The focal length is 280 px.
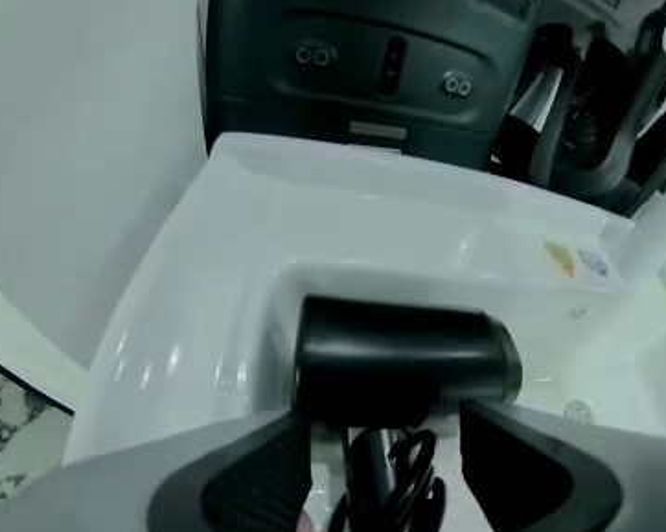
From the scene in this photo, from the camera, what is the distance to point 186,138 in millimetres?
254

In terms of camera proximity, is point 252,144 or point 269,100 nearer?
point 252,144

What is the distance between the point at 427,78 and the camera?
1.265 ft

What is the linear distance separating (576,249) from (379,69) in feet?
1.24

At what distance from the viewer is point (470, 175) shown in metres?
0.23

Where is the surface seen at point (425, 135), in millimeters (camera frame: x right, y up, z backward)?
(162, 239, -458)

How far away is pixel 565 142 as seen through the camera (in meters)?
0.49

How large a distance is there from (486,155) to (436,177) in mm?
377

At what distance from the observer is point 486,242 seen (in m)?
0.21

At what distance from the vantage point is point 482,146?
47.5 centimetres

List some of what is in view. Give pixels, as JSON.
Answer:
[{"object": "counter", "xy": [195, 275]}]

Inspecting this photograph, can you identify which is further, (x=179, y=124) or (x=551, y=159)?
(x=551, y=159)

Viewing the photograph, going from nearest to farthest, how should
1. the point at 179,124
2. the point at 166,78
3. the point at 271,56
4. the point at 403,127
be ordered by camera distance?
the point at 166,78 → the point at 179,124 → the point at 271,56 → the point at 403,127

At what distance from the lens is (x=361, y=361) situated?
127mm

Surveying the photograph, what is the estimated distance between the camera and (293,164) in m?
0.22

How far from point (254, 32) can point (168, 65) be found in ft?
0.76

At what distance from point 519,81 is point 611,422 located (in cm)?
76.0

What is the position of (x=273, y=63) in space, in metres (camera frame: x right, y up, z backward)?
(-0.099, 0.307, -0.374)
